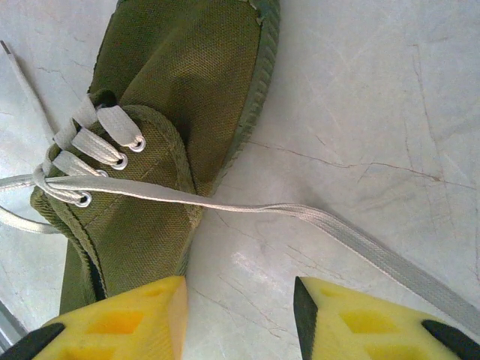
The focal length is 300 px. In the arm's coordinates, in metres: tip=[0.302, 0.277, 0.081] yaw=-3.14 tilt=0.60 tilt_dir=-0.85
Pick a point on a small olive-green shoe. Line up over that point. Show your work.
Small olive-green shoe: pixel (185, 65)
Going straight down, the gripper lands at: (294, 244)
Gap right in the picture ≈ -0.035 m
Gap up in the picture ≈ 0.084 m
Picture right, in the arm's axes = (cos(yaw), sin(yaw)) = (cos(-3.14), sin(-3.14)) = (-1.000, -0.002)
Picture up, in the arm's axes = (-sin(yaw), cos(yaw)) = (0.002, -1.000)
Move = gap right × picture right + gap up × picture up = -0.035 × (-1.000, -0.002) + 0.084 × (0.002, -1.000) = (0.035, -0.084) m
New position = tip + move = (0.302, 0.277) + (0.035, -0.084) = (0.337, 0.193) m
Length of the move = √(0.035² + (-0.084)²) = 0.091 m
Lined up to begin with (within 0.02 m)? 0.091 ≥ 0.02, so no
